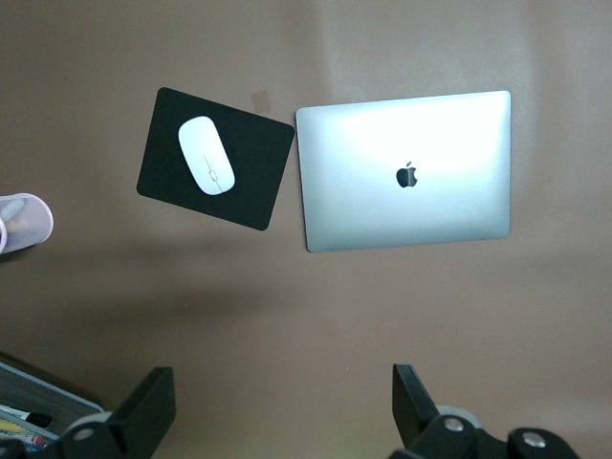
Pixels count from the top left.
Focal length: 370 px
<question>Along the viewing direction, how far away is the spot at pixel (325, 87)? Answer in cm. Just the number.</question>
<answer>52.5</answer>
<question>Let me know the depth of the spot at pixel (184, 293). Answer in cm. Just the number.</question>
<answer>58.5</answer>
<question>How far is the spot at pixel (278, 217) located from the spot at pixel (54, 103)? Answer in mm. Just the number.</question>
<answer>367</answer>
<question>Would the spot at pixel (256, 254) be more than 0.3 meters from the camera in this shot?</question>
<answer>yes</answer>
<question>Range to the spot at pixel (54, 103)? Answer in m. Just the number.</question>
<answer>0.538</answer>
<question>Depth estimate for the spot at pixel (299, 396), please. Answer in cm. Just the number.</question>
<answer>61.2</answer>
